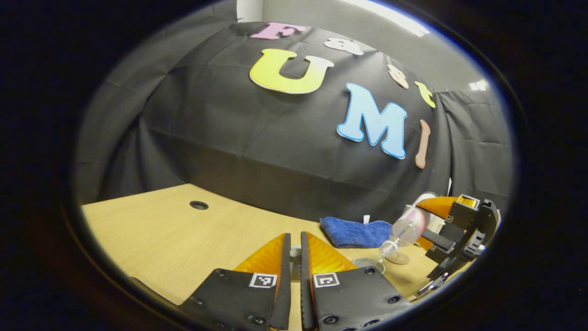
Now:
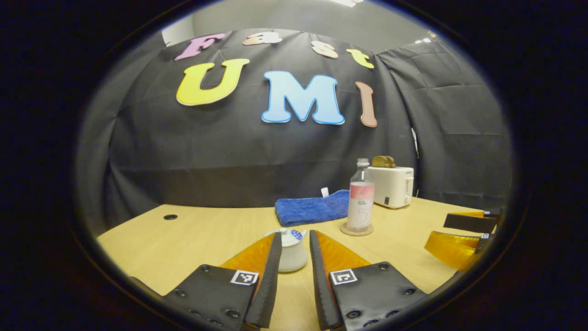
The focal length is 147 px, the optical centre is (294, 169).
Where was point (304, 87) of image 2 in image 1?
[380, 111]
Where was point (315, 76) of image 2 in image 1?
[390, 103]
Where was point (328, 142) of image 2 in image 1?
[385, 173]
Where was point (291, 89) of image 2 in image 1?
[369, 109]
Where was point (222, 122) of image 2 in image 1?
[295, 119]
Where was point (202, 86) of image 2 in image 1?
[281, 73]
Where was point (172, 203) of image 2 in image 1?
[201, 186]
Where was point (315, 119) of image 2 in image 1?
[383, 147]
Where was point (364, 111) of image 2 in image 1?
[419, 150]
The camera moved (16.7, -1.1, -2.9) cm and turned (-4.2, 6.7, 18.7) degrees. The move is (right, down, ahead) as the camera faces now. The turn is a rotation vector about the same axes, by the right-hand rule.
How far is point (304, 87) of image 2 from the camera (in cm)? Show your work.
Match in image 1: (380, 111)
Lens distortion: too large to triangulate
Estimated depth ≈ 60.7 cm
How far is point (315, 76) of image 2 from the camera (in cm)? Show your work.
Match in image 1: (390, 103)
Lens distortion: too large to triangulate
Estimated depth ≈ 61.5 cm
